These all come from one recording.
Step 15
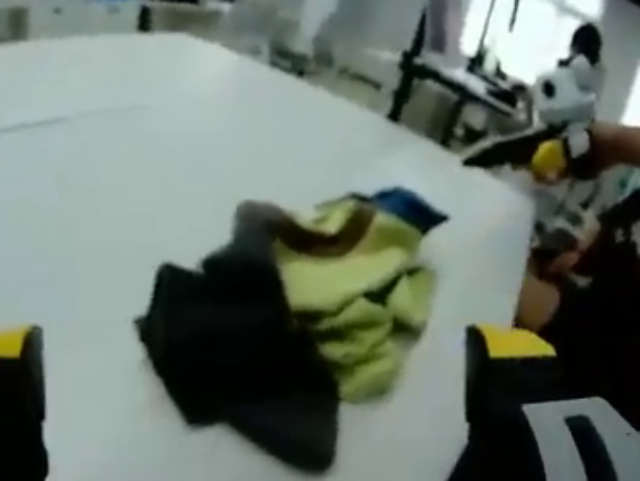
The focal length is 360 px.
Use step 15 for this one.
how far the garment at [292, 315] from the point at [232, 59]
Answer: Close to 875 mm.
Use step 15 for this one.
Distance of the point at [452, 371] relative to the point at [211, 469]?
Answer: Around 193 mm, point to point.
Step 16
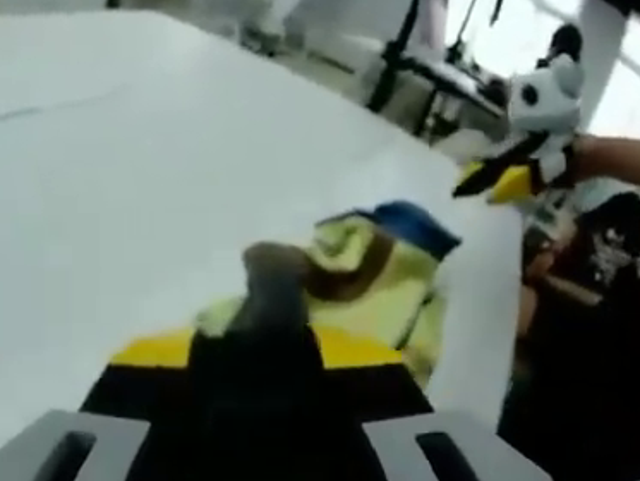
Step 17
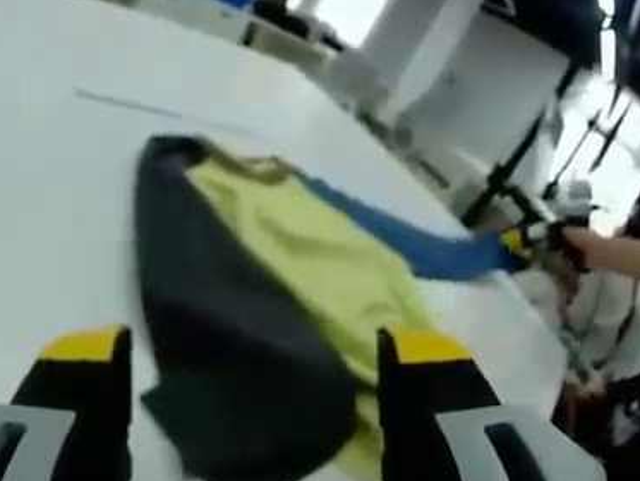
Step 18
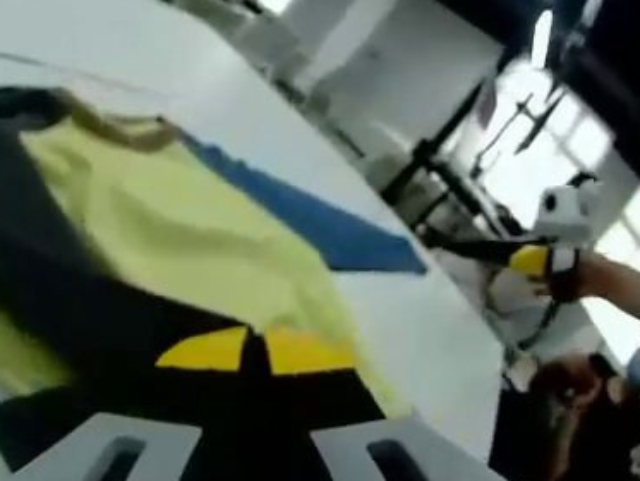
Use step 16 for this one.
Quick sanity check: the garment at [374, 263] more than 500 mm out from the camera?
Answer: No
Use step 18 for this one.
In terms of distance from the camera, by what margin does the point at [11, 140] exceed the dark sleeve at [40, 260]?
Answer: By about 21 mm.
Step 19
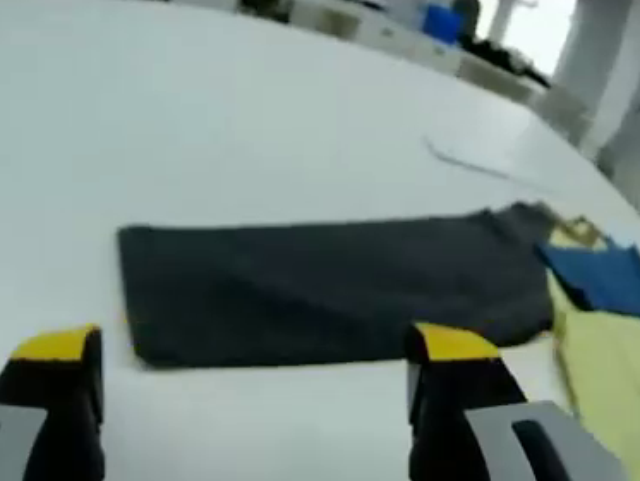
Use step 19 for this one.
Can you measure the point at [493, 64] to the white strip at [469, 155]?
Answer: ~2454 mm
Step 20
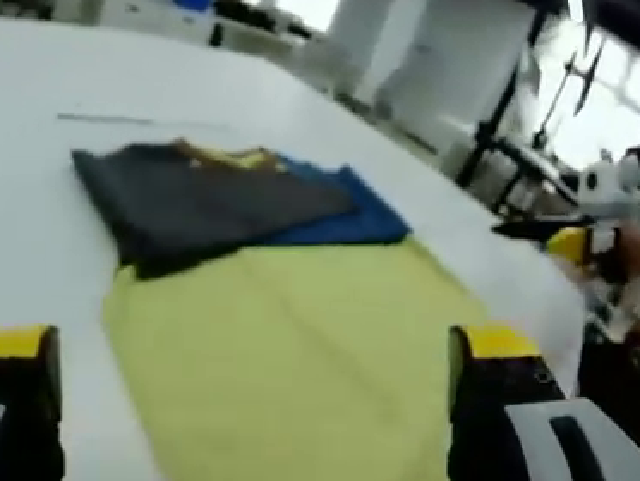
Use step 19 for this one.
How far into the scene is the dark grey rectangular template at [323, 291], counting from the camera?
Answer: The dark grey rectangular template at [323, 291] sits about 205 mm away.
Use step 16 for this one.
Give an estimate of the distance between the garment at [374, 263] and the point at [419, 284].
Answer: Close to 44 mm.
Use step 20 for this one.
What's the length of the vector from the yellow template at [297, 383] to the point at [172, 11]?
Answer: The distance is about 2334 mm.
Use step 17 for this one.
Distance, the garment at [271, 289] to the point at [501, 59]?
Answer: Straight line: 4951 mm.
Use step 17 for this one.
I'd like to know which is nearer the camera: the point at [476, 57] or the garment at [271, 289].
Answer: The garment at [271, 289] sits closer.
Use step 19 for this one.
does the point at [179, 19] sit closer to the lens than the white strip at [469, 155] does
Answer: No
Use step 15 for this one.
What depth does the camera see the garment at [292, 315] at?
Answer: Approximately 208 mm.
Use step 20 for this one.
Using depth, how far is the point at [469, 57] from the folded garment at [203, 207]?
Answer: That's roughly 4680 mm.
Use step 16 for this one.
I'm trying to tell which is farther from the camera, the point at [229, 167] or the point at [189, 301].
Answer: The point at [229, 167] is further.
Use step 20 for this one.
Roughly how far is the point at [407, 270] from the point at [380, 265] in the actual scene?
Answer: That's roughly 37 mm.
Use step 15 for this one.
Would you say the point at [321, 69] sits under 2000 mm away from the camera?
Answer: No
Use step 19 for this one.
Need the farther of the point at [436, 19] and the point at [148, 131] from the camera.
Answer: Looks like the point at [436, 19].
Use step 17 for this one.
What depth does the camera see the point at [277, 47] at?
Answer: The point at [277, 47] sits about 2462 mm away.
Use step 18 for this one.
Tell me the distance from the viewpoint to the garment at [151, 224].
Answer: About 219 mm.
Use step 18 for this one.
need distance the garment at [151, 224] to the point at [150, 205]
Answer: Close to 16 mm.
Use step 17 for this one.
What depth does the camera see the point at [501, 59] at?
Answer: About 3903 mm from the camera.
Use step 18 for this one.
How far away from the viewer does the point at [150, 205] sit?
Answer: 226 mm or so.
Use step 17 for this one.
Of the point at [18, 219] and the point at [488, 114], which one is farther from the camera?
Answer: The point at [488, 114] is the farther one.
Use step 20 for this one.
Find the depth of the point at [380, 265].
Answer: About 362 mm from the camera.
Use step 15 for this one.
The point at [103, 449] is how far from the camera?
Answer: 147 mm or so.
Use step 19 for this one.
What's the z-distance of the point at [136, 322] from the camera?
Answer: Depth: 148 mm.
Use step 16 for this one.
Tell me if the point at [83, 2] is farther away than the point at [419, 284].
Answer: Yes
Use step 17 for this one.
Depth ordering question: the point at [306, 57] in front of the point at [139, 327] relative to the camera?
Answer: No
